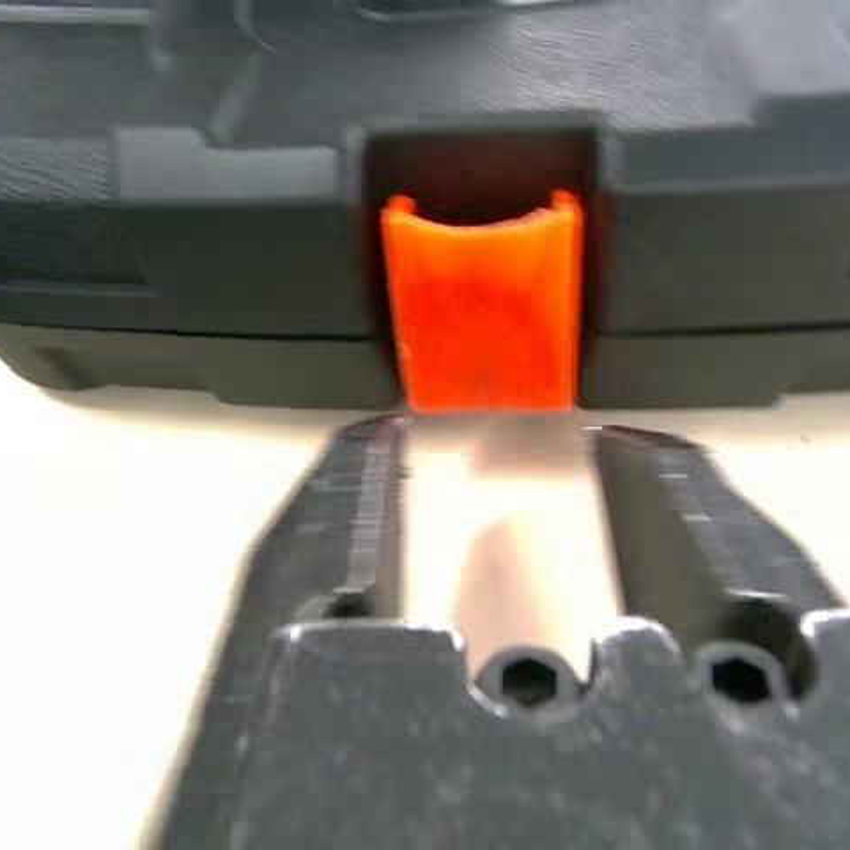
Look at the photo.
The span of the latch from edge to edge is 2.9 centimeters.
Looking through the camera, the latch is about 10.3 centimeters away.
